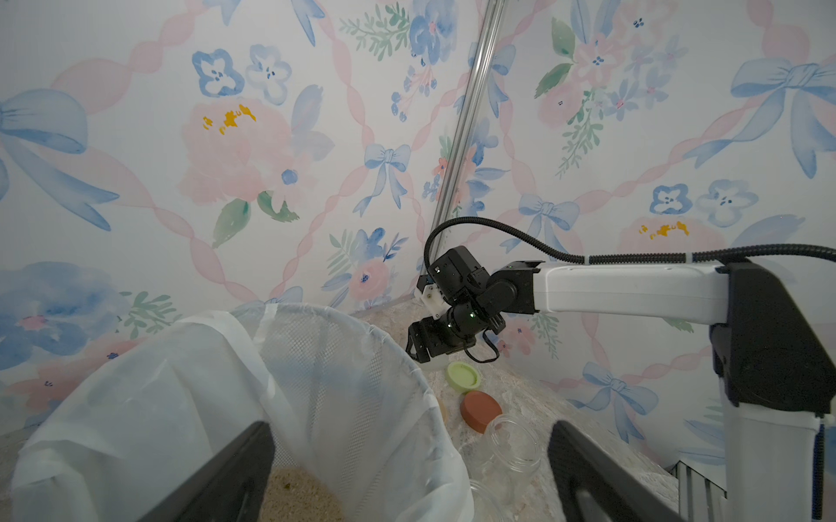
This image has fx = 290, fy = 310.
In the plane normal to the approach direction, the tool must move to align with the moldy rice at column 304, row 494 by 5 inches left and 12 inches down.
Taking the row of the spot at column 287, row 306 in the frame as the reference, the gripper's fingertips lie below it.
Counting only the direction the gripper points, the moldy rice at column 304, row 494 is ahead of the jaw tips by 6 inches.
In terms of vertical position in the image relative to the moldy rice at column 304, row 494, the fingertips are further up.
